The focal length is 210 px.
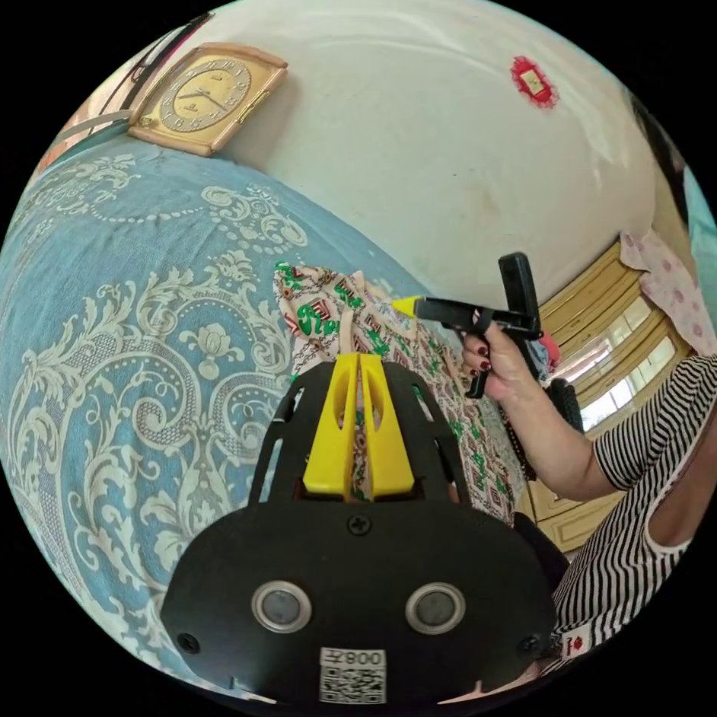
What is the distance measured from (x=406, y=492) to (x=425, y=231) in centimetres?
125.6

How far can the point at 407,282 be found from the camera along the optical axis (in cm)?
103.8

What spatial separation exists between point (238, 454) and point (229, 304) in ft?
0.683

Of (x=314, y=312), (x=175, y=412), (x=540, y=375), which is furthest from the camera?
(x=540, y=375)

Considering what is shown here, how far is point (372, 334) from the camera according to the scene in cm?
50.3

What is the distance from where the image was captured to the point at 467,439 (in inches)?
21.98

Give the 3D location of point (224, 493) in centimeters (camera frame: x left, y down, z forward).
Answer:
(12.4, 12.4, 15.0)

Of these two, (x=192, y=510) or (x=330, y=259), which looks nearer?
(x=192, y=510)

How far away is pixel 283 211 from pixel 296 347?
520 millimetres

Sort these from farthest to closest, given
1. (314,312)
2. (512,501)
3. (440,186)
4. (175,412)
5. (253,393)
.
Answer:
(440,186) > (512,501) > (314,312) > (253,393) > (175,412)

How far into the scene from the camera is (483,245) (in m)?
1.129

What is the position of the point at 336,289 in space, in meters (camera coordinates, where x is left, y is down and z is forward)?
(0.052, -0.165, 0.496)

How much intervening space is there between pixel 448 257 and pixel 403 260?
0.306 m

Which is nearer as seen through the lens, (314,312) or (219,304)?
(219,304)

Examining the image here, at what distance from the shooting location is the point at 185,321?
0.210m

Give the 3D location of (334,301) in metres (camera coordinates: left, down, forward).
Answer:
(0.049, -0.119, 0.432)

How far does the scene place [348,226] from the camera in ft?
2.882

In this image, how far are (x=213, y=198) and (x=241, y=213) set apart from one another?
91 millimetres

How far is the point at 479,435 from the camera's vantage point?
636 millimetres

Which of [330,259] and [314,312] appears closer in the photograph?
[314,312]

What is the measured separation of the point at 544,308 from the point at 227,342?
2618mm

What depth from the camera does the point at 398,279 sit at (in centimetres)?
93.8

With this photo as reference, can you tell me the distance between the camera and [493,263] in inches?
49.62
